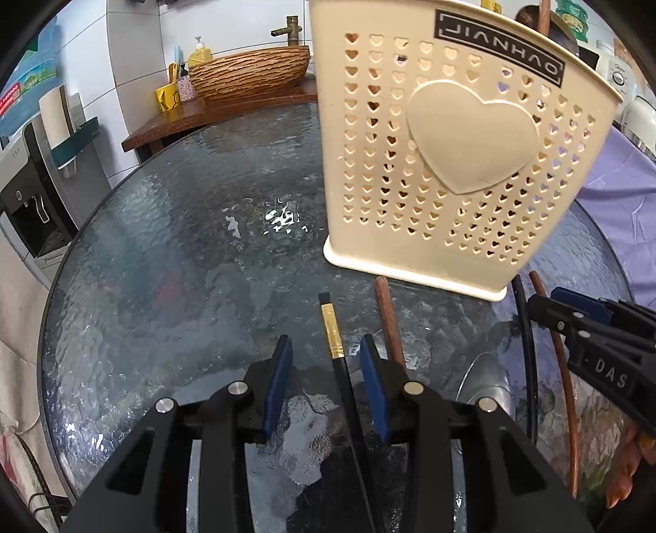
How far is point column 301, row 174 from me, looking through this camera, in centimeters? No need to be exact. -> Approximately 25 cm
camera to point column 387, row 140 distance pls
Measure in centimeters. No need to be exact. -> Approximately 9 cm
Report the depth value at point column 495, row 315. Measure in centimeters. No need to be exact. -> Approximately 14 cm
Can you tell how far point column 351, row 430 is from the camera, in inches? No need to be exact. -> Approximately 4 in
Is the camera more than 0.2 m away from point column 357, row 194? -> No
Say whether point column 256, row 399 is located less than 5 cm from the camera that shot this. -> No
